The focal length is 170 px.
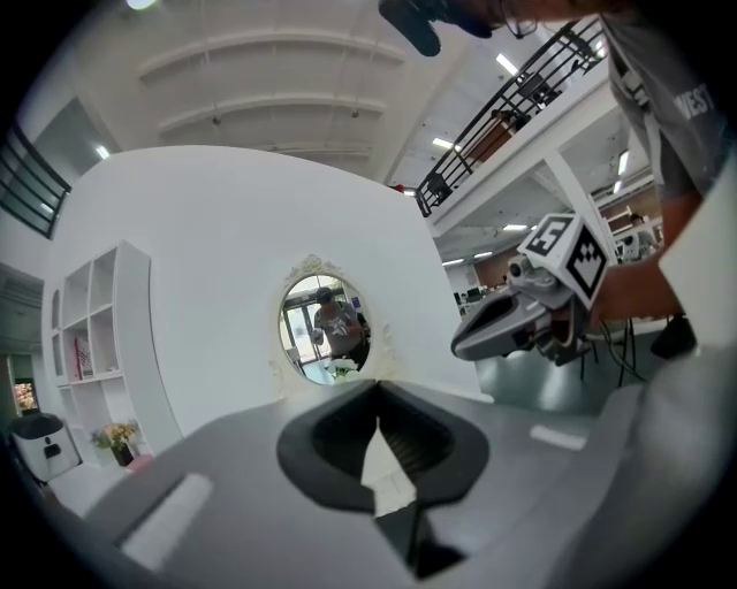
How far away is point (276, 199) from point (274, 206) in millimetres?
57

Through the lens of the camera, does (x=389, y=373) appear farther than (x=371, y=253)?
No

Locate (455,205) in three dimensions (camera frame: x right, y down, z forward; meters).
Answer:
(1.706, -1.757, 3.071)

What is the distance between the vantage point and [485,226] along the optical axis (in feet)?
12.10

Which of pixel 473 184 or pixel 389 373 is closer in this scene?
pixel 389 373

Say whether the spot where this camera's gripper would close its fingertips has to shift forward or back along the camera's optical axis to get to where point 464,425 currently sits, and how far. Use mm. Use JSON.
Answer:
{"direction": "back", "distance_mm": 57}

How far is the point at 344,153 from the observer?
14.067 ft

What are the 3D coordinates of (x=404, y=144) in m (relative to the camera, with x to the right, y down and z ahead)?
(0.886, -3.834, 3.631)

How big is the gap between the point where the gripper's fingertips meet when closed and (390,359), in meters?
0.85

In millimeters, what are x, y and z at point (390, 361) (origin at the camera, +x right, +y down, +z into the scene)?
(110, 373, 891)

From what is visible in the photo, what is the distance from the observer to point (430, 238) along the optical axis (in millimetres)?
1263

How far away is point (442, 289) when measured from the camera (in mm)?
1175

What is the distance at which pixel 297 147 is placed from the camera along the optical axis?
147.55 inches

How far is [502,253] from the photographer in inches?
203.55

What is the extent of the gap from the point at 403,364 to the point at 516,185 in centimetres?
321.7

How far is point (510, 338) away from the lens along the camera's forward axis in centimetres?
13.9

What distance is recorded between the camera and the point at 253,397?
661 mm

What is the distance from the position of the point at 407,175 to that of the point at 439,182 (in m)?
2.15

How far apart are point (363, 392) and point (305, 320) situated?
33.00 inches

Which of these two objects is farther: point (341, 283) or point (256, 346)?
point (341, 283)

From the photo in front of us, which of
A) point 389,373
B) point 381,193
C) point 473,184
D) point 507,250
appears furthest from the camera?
point 507,250

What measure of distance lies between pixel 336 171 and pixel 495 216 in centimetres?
387.6

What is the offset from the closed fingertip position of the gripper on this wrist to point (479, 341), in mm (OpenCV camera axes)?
(103, -4, 46)

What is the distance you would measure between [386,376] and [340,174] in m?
1.37

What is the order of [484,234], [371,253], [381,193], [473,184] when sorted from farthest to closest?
1. [484,234]
2. [473,184]
3. [381,193]
4. [371,253]

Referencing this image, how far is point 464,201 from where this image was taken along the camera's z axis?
9.399 ft

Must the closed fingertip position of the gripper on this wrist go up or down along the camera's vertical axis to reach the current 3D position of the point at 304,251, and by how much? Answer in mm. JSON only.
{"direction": "up", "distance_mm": 274}
